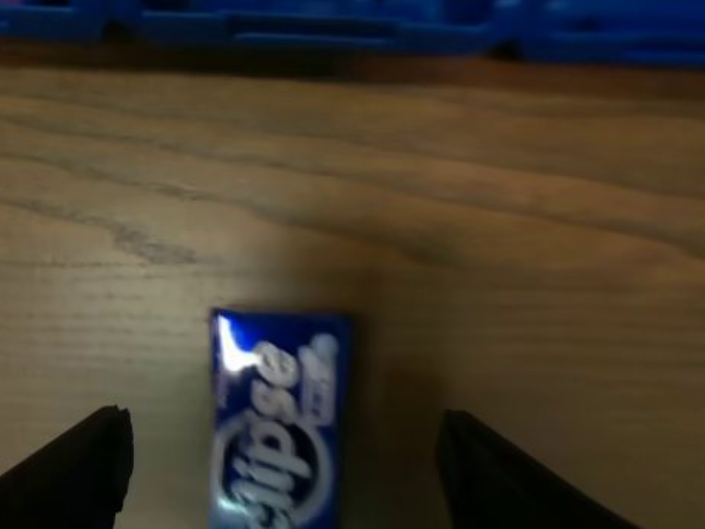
Advance the TCP 1 cm along its approach direction: would it remain short of the blue mint box at (281, 351)? yes
